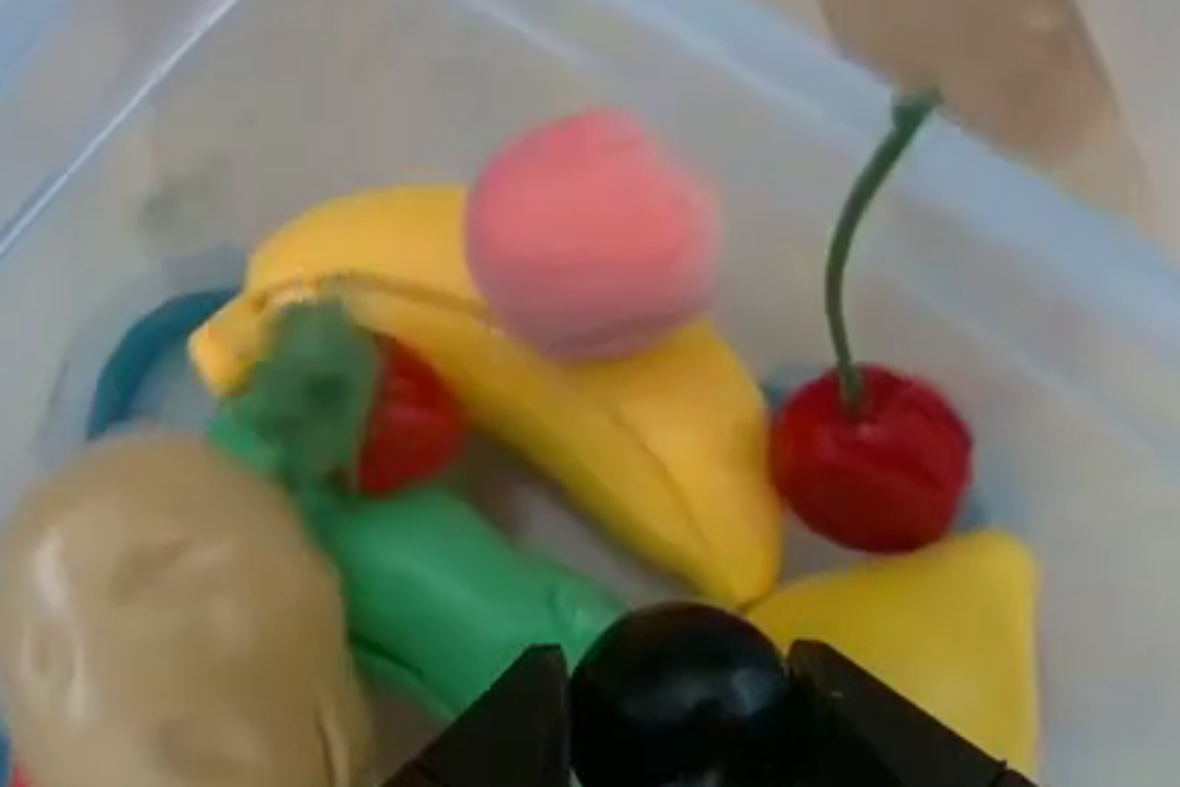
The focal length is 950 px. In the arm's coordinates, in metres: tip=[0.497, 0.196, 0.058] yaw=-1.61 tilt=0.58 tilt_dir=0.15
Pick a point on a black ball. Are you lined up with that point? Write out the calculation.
Black ball: at (691, 717)
Spot straight below the gripper: (681, 689)
Error right in the image ≈ 0.002 m
Error up in the image ≈ -0.004 m
Image right, in the arm's axes = (cos(yaw), sin(yaw)) = (cos(-1.61), sin(-1.61)) = (-0.039, -0.999)
Image up, in the arm's axes = (-sin(yaw), cos(yaw)) = (0.999, -0.039)
Move = error right × image right + error up × image up = 0.002 × (-0.039, -0.999) + (-0.004) × (0.999, -0.039) = (-0.004, -0.002) m
New position = tip + move = (0.497, 0.196) + (-0.004, -0.002) = (0.493, 0.194) m
Length of the move = √((-0.004)² + (-0.002)²) = 0.004 m
Lined up (within 0.02 m)? 0.004 < 0.02, so yes
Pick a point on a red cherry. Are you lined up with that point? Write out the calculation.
Red cherry: at (873, 465)
Spot straight below the gripper: (681, 689)
Error right in the image ≈ 0.024 m
Error up in the image ≈ 0.028 m
Image right, in the arm's axes = (cos(yaw), sin(yaw)) = (cos(-1.61), sin(-1.61)) = (-0.039, -0.999)
Image up, in the arm's axes = (-sin(yaw), cos(yaw)) = (0.999, -0.039)
Move = error right × image right + error up × image up = 0.024 × (-0.039, -0.999) + 0.028 × (0.999, -0.039) = (0.027, -0.025) m
New position = tip + move = (0.497, 0.196) + (0.027, -0.025) = (0.524, 0.171) m
Length of the move = √(0.027² + (-0.025)²) = 0.037 m
Lined up (within 0.02 m)? 0.037 ≥ 0.02, so no
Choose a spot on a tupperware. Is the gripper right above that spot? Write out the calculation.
Tupperware: at (130, 118)
Spot straight below the gripper: (681, 689)
Error right in the image ≈ -0.112 m
Error up in the image ≈ 0.118 m
Image right, in the arm's axes = (cos(yaw), sin(yaw)) = (cos(-1.61), sin(-1.61)) = (-0.039, -0.999)
Image up, in the arm's axes = (-sin(yaw), cos(yaw)) = (0.999, -0.039)
Move = error right × image right + error up × image up = -0.112 × (-0.039, -0.999) + 0.118 × (0.999, -0.039) = (0.122, 0.107) m
New position = tip + move = (0.497, 0.196) + (0.122, 0.107) = (0.619, 0.303) m
Length of the move = √(0.122² + 0.107²) = 0.162 m
Lined up (within 0.02 m)? 0.162 ≥ 0.02, so no
